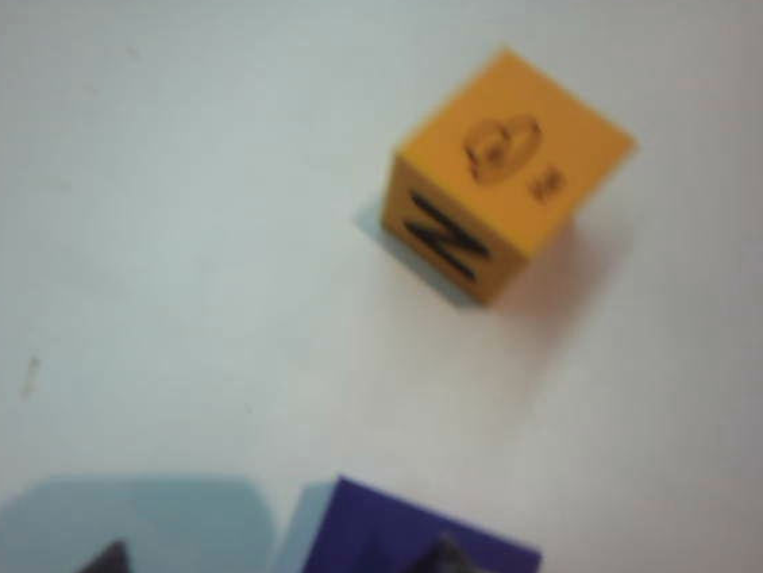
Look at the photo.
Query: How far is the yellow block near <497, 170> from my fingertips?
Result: 12.2 cm.
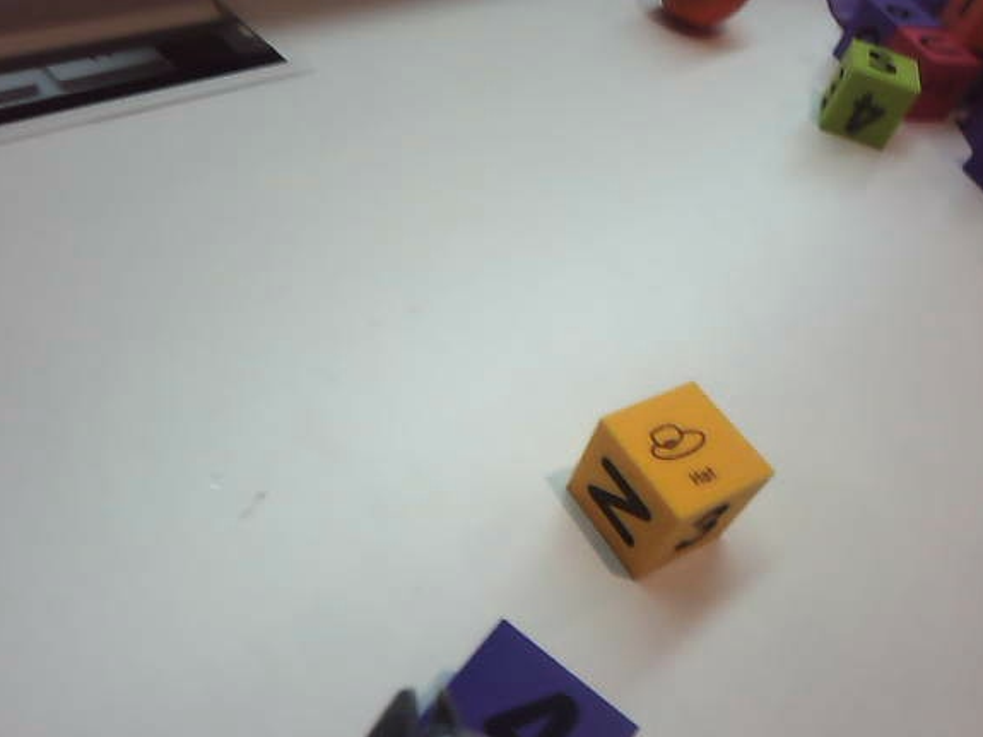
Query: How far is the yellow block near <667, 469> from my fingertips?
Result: 20.6 cm.
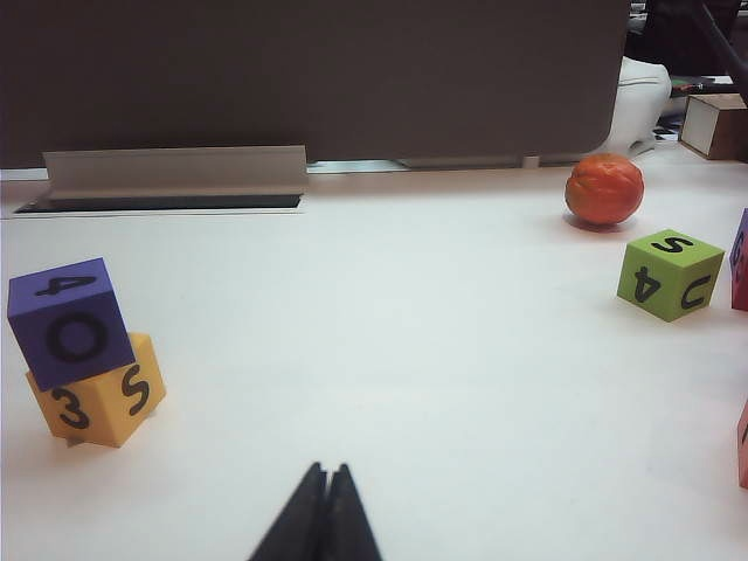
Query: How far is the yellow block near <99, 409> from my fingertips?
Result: 26.9 cm.
